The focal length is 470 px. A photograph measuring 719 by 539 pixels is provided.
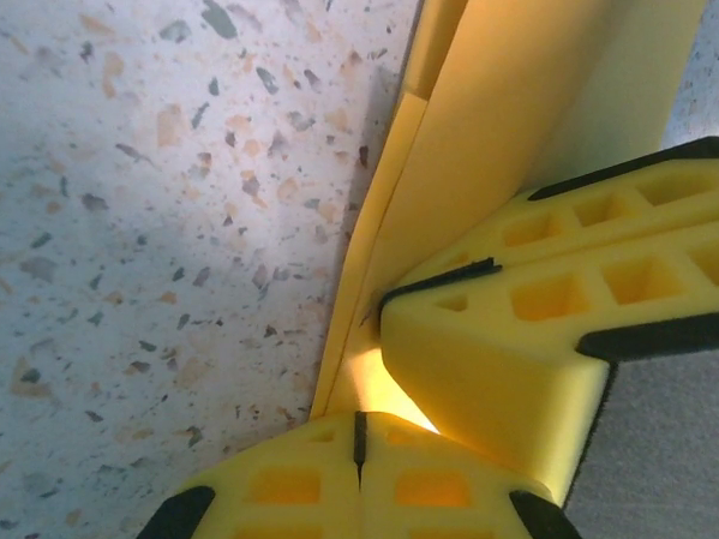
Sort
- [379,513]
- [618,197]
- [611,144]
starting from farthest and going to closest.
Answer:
[611,144] > [618,197] > [379,513]

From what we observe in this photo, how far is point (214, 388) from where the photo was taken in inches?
2.90

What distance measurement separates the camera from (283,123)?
0.068 metres

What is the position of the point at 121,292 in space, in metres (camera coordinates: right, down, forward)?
(-0.032, 0.003, 0.062)

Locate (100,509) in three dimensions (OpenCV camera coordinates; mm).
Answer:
(-39, 36, 69)

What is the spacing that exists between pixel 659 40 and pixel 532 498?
0.112m

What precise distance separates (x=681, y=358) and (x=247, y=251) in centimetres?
5.7

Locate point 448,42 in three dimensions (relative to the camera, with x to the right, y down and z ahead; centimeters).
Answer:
(1.5, -3.8, 7.7)

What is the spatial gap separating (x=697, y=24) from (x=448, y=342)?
118 mm

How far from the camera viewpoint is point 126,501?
7.1cm

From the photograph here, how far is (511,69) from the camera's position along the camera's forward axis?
8.6 centimetres

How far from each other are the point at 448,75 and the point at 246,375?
6.0cm

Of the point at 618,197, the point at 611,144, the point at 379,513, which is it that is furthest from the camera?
the point at 611,144

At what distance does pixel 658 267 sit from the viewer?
6.4 centimetres

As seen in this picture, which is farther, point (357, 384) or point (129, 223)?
point (357, 384)

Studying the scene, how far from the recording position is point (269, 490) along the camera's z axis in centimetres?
7.1

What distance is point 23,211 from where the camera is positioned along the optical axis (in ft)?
0.173

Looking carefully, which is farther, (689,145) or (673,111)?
(673,111)

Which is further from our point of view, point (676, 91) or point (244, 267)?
point (676, 91)

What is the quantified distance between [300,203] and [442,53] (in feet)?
0.113

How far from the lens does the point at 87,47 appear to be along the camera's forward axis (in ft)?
0.170

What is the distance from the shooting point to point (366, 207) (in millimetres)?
79

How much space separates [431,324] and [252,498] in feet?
0.118
